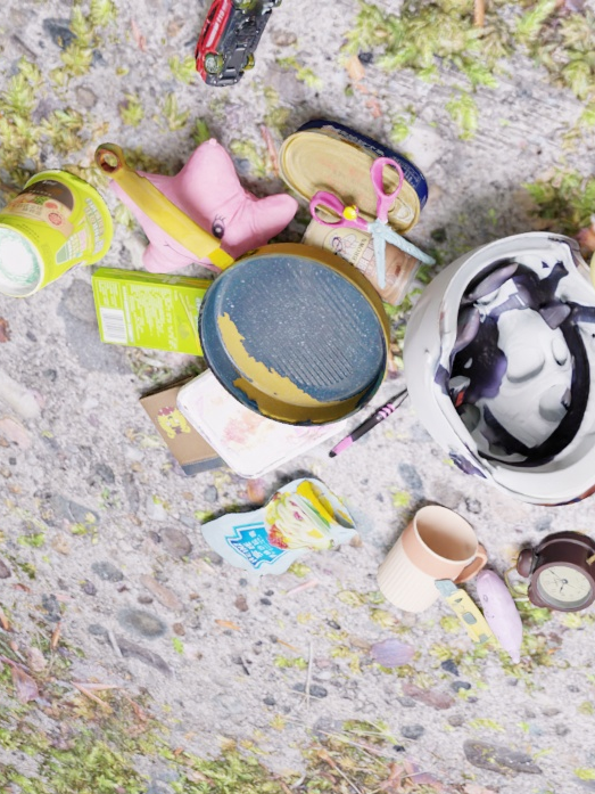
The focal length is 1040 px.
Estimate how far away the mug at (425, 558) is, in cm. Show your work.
Opposite edges: (467, 521), (387, 601)
Actual size: about 13.4 cm
Size in the image = sqrt((467 - 387)^2 + (601 - 521)^2) = 113 px
Distance = focal length * actual size / size in the image = 1040 * 13.4 / 113 = 123.3 cm
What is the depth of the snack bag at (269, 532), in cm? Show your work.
Opposite edges: (223, 559), (342, 500)
Actual size: about 16.5 cm
Size in the image = sqrt((342 - 223)^2 + (559 - 500)^2) = 133 px
Distance = focal length * actual size / size in the image = 1040 * 16.5 / 133 = 129.0 cm
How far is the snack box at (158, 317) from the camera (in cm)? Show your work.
Opposite edges: (91, 276), (207, 289)
Actual size: about 13.0 cm
Size in the image = sqrt((207 - 91)^2 + (289 - 276)^2) = 117 px
Distance = focal length * actual size / size in the image = 1040 * 13.0 / 117 = 115.6 cm
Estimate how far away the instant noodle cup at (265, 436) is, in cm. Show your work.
Opposite edges: (181, 387), (329, 438)
Actual size: about 17.7 cm
Size in the image = sqrt((329 - 181)^2 + (438 - 387)^2) = 157 px
Distance = focal length * actual size / size in the image = 1040 * 17.7 / 157 = 117.2 cm
